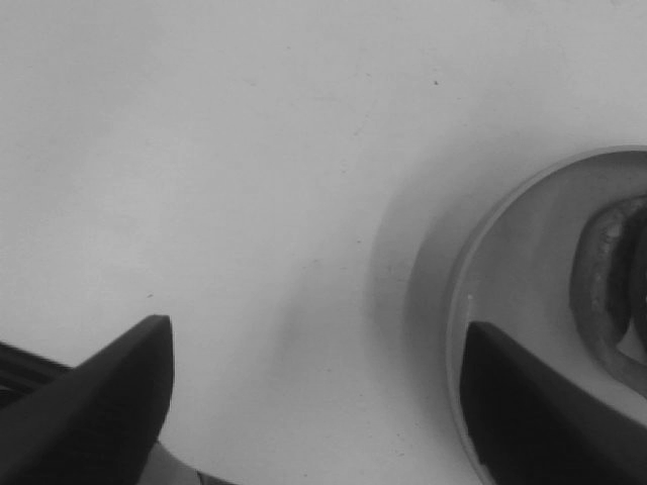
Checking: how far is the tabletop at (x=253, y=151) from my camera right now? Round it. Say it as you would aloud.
Twenty-six centimetres
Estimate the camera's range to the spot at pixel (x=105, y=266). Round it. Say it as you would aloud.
Twenty-five centimetres
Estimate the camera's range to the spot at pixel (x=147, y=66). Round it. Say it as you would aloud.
Twenty-five centimetres
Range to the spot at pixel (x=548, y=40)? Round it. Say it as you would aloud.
Twenty-eight centimetres
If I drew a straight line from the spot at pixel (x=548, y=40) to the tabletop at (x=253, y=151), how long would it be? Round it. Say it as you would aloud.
Seventeen centimetres
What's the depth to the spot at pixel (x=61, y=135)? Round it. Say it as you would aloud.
Twenty-five centimetres
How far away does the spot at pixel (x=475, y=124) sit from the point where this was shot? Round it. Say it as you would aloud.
Twenty-seven centimetres
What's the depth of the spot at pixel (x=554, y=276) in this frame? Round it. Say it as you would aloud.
Twenty-six centimetres
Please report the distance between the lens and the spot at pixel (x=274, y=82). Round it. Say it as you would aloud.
Twenty-six centimetres
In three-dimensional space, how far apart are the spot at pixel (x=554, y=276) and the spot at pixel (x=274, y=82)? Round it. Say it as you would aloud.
Seventeen centimetres
